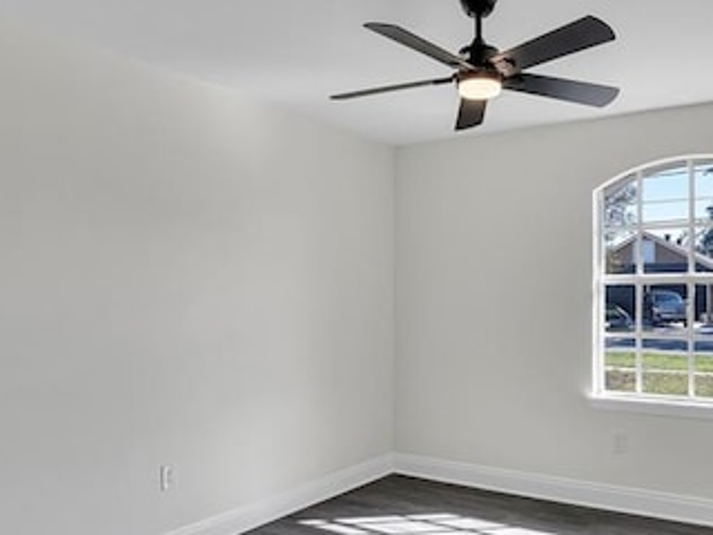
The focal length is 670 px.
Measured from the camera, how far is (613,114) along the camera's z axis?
417cm

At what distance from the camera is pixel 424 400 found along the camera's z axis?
513 centimetres

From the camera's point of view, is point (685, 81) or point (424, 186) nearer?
point (685, 81)

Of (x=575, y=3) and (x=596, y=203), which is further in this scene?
(x=596, y=203)

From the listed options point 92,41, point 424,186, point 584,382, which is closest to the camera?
point 92,41

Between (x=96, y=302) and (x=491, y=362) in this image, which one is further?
(x=491, y=362)

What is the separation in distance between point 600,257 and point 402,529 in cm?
218

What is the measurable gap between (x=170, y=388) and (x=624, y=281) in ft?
9.35

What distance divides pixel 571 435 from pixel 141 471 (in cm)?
263

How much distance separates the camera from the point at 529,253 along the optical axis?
4.60 meters

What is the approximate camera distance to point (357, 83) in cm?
381

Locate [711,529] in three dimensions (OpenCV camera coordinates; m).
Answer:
(2.13, 1.57, 3.65)

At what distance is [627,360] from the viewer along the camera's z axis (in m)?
4.21

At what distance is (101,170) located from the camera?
3.53 m

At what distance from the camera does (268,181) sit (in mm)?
4366

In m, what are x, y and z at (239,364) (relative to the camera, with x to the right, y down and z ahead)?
(-0.66, 0.58, 4.15)

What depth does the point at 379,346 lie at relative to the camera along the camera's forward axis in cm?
519

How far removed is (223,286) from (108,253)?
2.36 feet

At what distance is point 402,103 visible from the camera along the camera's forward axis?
13.5ft

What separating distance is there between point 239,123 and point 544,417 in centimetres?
275

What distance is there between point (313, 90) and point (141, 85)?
35.2 inches

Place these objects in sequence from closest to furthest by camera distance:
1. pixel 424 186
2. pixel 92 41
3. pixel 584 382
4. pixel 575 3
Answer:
pixel 575 3 < pixel 92 41 < pixel 584 382 < pixel 424 186

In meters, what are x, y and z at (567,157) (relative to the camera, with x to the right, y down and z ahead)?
(1.45, -0.75, 4.43)
